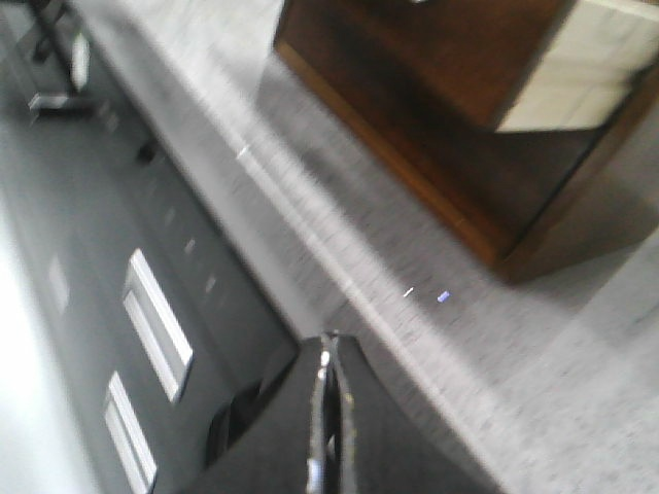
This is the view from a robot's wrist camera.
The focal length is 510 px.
Give me the depth of pixel (467, 216). Use centimeters.
=> about 34.9 centimeters
From where this photo was taken, how far away is pixel (495, 398) (centimeters)?
=> about 26.2 centimeters
Estimate depth: pixel (441, 365). Use centimeters.
=> about 26.6 centimeters
which of pixel (634, 277) and pixel (481, 424) does the camera see from farther away
=> pixel (634, 277)
From where this photo was taken, how far away is pixel (204, 57) (centimeters)?
=> about 43.1 centimeters
Say the depth of pixel (301, 365). Use centimeters.
=> about 9.5 centimeters
